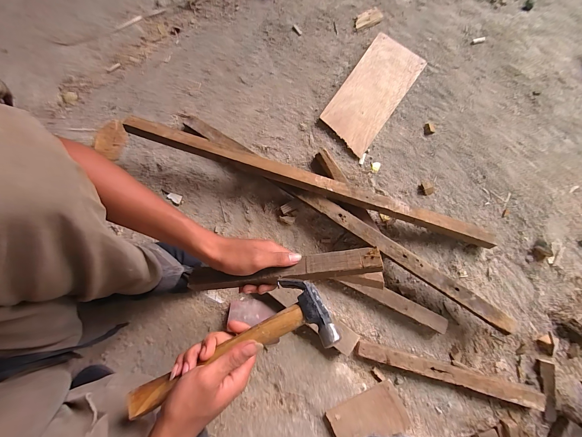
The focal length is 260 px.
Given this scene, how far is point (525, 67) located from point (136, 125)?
2.915ft

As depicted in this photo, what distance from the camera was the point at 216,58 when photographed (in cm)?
63.0

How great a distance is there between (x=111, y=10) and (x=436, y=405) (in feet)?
3.661

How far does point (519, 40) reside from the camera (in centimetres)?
62.0

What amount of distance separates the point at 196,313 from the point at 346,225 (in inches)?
13.60

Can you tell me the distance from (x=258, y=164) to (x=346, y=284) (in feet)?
0.967

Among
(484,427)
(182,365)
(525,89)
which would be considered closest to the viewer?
(182,365)

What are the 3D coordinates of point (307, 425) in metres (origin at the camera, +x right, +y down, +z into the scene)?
(0.030, 0.370, 0.458)

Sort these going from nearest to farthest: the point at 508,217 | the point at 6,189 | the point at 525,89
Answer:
1. the point at 6,189
2. the point at 508,217
3. the point at 525,89

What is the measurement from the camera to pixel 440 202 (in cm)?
55.3

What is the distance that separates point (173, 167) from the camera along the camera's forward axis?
0.576 meters

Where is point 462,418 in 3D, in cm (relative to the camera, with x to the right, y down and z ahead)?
(31.0, 36.1, 46.2)

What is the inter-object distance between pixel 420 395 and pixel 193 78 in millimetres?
834

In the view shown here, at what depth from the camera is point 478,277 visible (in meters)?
0.516

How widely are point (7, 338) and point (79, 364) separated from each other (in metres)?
0.290

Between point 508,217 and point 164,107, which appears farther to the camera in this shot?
point 164,107

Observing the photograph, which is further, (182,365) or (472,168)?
(472,168)

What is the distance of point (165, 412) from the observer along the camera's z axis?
0.846 ft

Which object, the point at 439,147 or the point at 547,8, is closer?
the point at 439,147

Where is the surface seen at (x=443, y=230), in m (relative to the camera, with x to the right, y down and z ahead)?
(0.301, 0.023, 0.504)

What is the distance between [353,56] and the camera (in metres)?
0.622

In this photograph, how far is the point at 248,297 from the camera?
1.652ft

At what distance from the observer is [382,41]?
0.609 m
